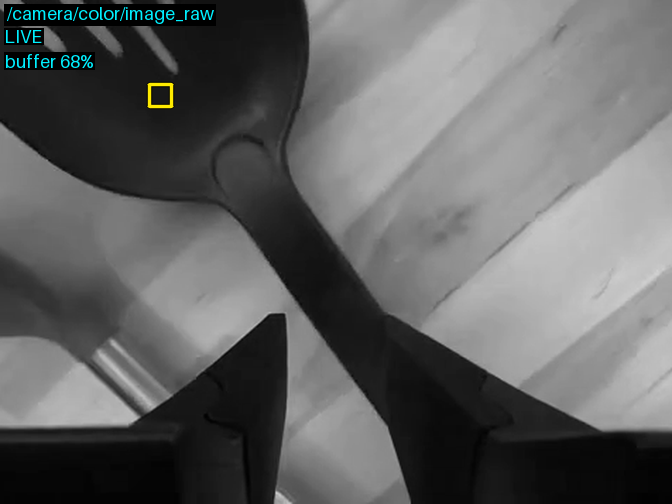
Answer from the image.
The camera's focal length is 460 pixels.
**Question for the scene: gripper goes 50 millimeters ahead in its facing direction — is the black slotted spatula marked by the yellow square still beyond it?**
No

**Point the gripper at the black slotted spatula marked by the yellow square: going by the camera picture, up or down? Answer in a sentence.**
I'd say up.

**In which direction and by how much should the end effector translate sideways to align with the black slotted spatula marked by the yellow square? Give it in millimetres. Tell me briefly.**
42 millimeters to the left, roughly.

